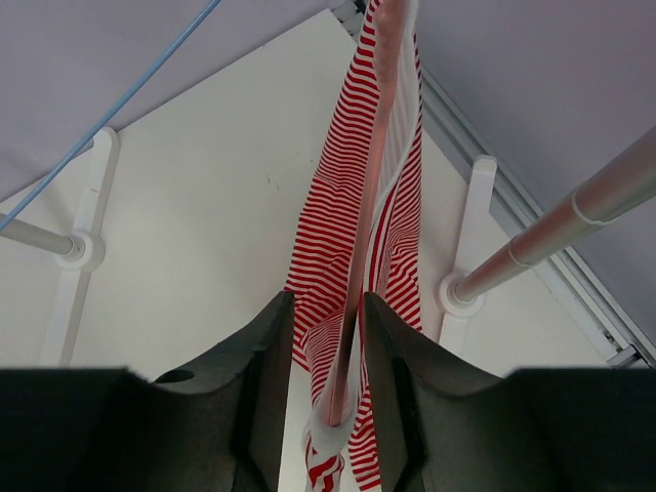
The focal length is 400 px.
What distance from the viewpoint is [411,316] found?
1.553 ft

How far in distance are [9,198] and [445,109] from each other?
66.9 centimetres

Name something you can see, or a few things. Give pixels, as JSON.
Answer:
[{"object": "thin pink hanger", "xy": [381, 123]}]

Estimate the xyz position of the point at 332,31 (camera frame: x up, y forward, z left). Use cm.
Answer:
(34.0, 61.9, -0.1)

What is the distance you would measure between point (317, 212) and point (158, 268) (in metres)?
0.241

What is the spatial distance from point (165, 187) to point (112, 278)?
0.488 feet

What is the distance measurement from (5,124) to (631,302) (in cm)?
81.6

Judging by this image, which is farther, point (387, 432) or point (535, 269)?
point (535, 269)

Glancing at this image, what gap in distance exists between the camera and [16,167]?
0.565 meters

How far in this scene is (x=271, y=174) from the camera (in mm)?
573

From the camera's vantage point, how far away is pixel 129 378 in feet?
0.122

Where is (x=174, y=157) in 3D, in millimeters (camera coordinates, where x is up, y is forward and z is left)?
(138, 592, 233)

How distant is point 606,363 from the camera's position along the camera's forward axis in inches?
19.08

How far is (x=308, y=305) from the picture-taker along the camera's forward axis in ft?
1.637

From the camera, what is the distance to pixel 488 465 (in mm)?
41

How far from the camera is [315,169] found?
1.876ft

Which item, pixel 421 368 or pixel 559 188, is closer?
pixel 421 368

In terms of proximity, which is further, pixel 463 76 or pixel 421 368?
pixel 463 76
